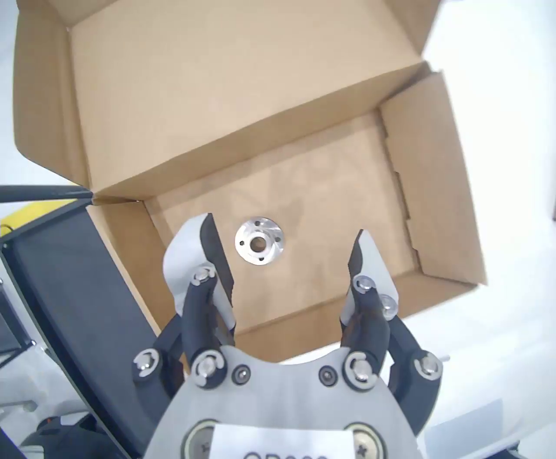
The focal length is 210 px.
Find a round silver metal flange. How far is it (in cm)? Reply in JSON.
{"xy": [260, 241], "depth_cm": 24.9}
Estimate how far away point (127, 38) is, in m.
0.18
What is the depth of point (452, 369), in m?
0.29
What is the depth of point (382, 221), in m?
0.24
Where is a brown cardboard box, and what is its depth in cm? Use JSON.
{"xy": [329, 191], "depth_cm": 23.9}
